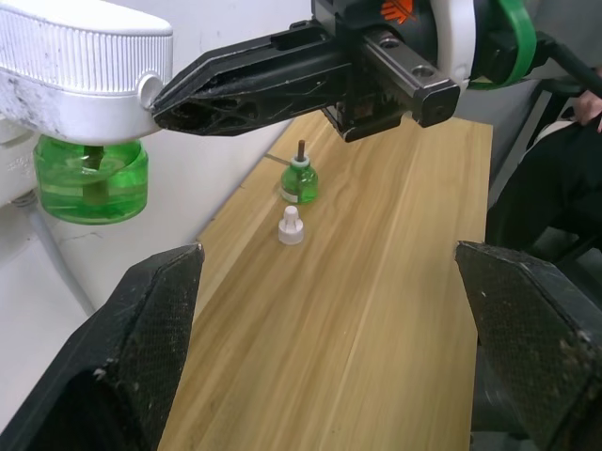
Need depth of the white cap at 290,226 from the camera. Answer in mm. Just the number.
383

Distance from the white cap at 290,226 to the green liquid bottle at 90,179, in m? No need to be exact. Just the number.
0.25

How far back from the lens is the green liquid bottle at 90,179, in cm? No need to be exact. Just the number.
14

